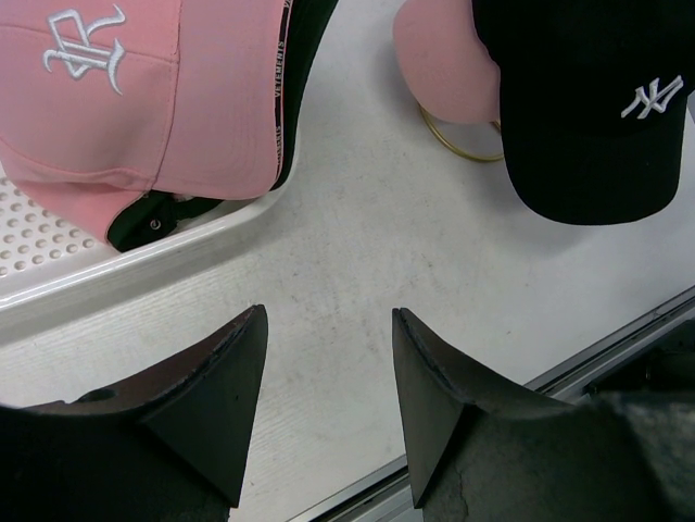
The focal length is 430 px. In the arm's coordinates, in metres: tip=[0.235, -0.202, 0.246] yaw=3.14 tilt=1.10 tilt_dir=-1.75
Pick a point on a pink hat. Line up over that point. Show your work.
Pink hat: at (447, 65)
Where the gripper would land: (253, 332)
Offset right in the picture ≈ 0.135 m
Offset up in the picture ≈ 0.214 m
Picture right, in the arm's axes = (cos(yaw), sin(yaw)) = (cos(3.14), sin(3.14)) = (-1.000, 0.002)
Picture up, in the arm's axes = (-sin(yaw), cos(yaw)) = (-0.002, -1.000)
Move = offset right · picture right + offset up · picture up = 0.135 · (-1.000, 0.002) + 0.214 · (-0.002, -1.000) = (-0.135, -0.214) m
Goal = tip + move = (0.235, -0.202) + (-0.135, -0.214) = (0.100, -0.416) m
Length of the move = √((-0.135)² + (-0.214)²) = 0.253 m
Already lined up (within 0.02 m)? 0.253 ≥ 0.02, so no
